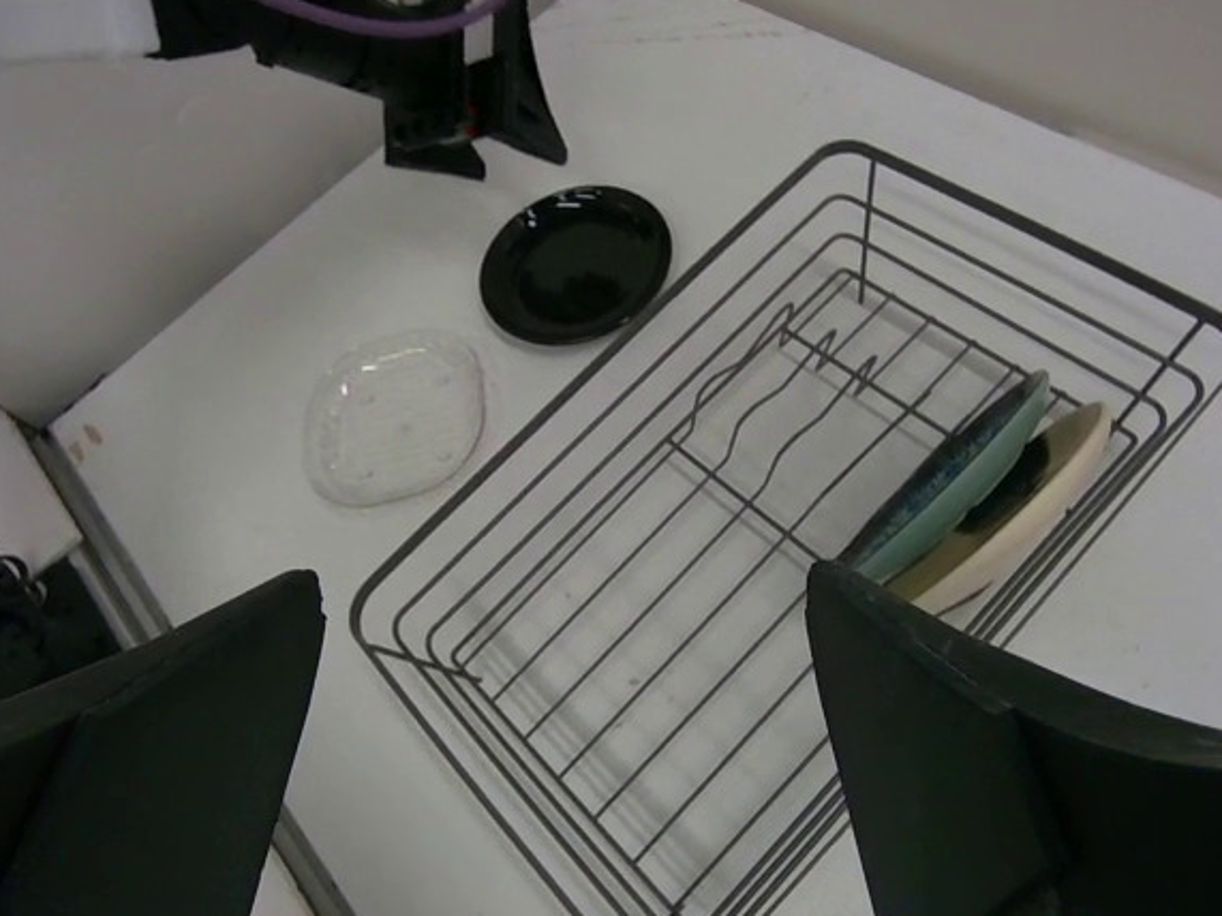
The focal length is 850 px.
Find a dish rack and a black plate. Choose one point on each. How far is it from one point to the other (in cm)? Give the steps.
Dish rack: at (585, 628), depth ≈ 52.4 cm
Black plate: at (576, 266), depth ≈ 64.6 cm
Difference across the image ≈ 25.4 cm
Depth difference = 64.6 − 52.4 = 12.2 cm
Total distance = √(difference across the image² + depth difference²) = √(25.4² + 12.2²) = 28.2 cm
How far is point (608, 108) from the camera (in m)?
0.73
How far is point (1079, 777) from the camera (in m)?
0.07
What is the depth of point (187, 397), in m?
0.70
